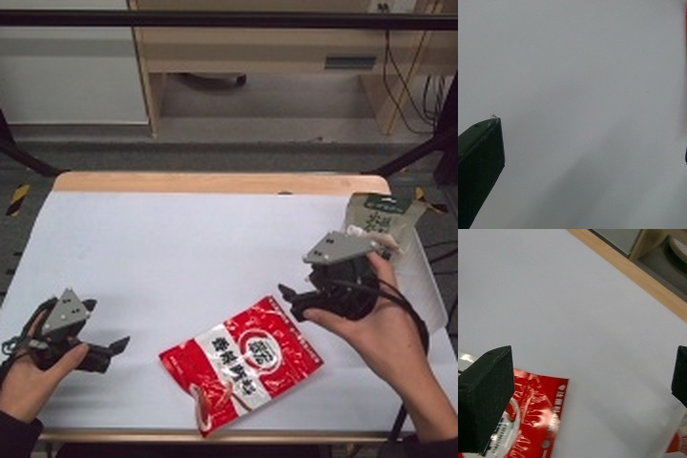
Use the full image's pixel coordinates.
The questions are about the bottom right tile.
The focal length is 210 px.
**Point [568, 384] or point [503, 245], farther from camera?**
Point [503, 245] is deeper.

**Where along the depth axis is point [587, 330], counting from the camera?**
The camera is 336 mm from point [587, 330].

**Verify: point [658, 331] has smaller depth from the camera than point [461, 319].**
No

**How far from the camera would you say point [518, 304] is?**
It's 333 mm away.

